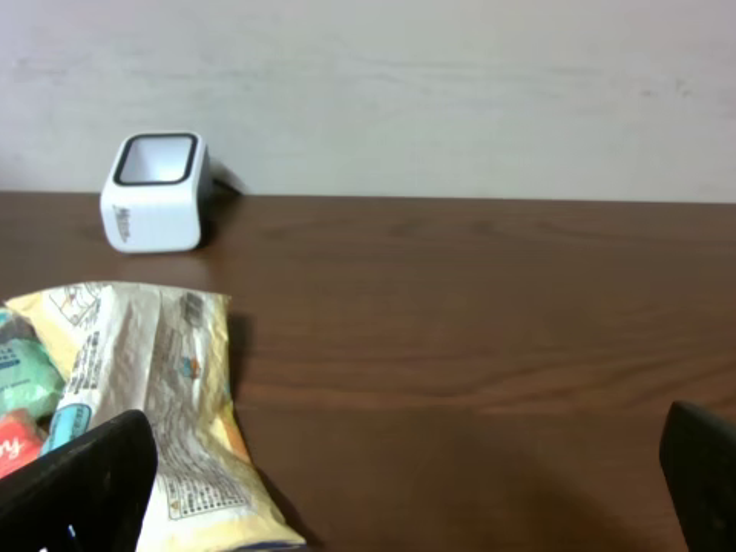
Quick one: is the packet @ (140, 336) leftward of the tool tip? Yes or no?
yes
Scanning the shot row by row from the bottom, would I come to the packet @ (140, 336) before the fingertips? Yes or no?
No.
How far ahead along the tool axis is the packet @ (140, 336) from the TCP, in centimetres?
15.7 centimetres more.
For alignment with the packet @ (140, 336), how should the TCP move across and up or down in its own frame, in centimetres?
You'd move 14.2 centimetres to the left and 7.1 centimetres down.
